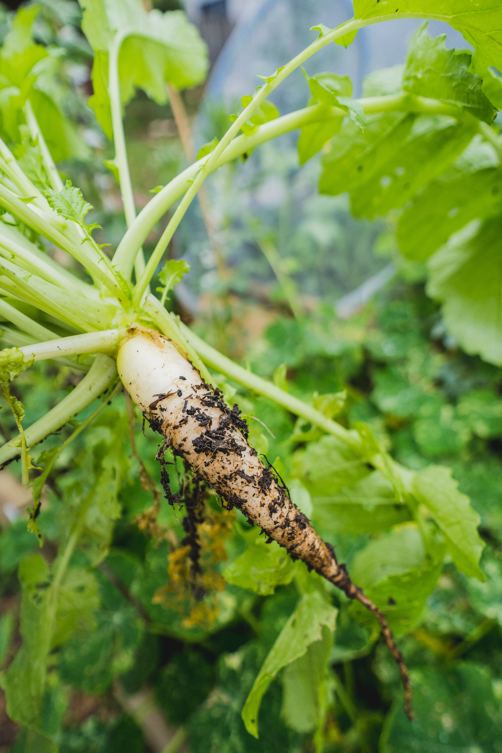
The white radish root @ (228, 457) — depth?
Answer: That's 21.1 cm.
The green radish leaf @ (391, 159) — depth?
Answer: That's 27.4 cm.
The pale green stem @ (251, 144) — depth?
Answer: That's 22.8 cm.
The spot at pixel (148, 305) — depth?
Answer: That's 22.4 cm.
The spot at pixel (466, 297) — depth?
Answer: That's 37.2 cm.
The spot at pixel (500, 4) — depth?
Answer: That's 19.6 cm.
